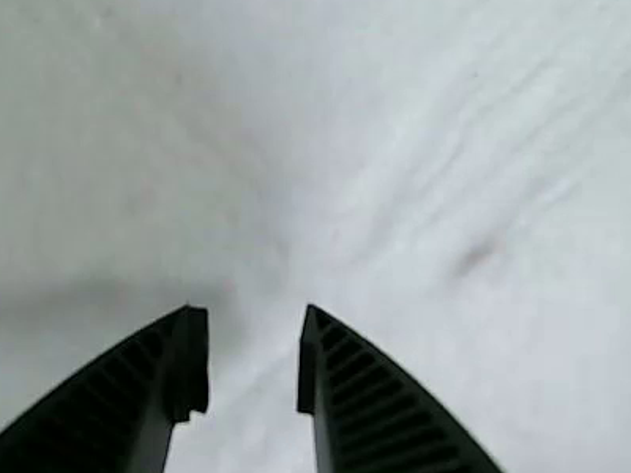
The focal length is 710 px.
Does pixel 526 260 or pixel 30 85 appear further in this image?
pixel 526 260

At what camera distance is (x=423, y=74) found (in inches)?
5.66

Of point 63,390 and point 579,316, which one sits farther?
point 579,316

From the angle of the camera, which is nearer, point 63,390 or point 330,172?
point 63,390

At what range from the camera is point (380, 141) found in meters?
0.14

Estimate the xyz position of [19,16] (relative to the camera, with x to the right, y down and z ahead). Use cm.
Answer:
(-5.5, -4.1, 12.7)

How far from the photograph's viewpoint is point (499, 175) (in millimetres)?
147

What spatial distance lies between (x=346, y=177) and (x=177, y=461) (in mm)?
63

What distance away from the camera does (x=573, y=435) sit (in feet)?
0.49

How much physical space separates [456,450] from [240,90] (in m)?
0.08

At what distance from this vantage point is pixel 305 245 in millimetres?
139

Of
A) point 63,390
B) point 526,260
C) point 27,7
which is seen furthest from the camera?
point 526,260

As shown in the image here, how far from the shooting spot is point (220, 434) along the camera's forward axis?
0.444 feet

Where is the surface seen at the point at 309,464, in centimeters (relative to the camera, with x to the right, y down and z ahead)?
(-0.1, 4.4, 13.9)

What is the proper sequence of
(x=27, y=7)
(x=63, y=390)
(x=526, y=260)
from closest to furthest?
(x=63, y=390)
(x=27, y=7)
(x=526, y=260)

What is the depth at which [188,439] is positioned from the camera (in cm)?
13.4

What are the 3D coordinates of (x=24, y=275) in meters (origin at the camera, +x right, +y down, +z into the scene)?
(-0.054, 0.007, 0.127)

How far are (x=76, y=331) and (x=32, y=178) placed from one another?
30 millimetres

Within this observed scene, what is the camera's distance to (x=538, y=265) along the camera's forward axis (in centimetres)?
14.9

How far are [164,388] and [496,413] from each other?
70mm

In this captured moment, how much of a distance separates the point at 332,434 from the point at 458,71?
0.265 ft

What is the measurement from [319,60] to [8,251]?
69 mm

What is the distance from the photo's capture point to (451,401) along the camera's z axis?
0.14m
